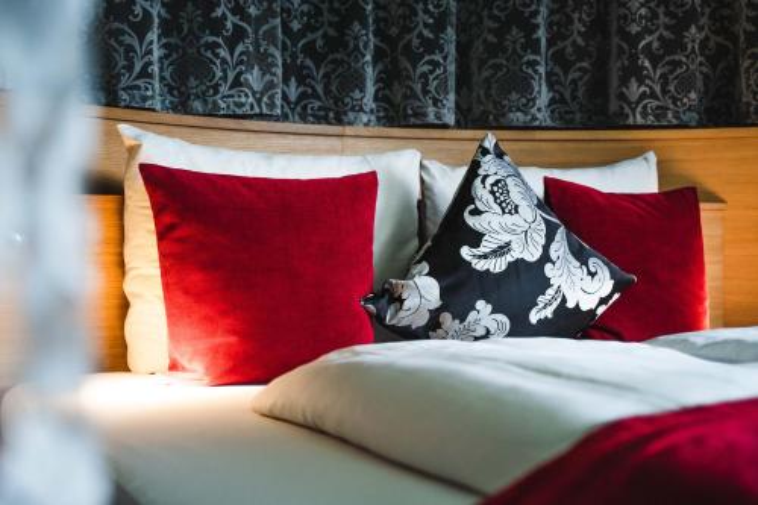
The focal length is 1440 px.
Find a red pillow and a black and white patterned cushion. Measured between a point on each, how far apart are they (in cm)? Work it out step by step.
Red pillow: pixel (261, 270), depth: about 268.7 cm
Black and white patterned cushion: pixel (499, 266), depth: about 287.6 cm
Difference across the image: about 45.9 cm
Depth difference = 287.6 - 268.7 = 18.9 cm
Total distance = sqrt(difference across the image^2 + depth difference^2) = sqrt(45.9^2 + 18.9^2) = 49.6 cm
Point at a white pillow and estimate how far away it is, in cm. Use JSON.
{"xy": [258, 167], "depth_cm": 294.7}
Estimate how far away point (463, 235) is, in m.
2.890
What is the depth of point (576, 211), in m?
3.146
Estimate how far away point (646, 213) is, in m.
3.187
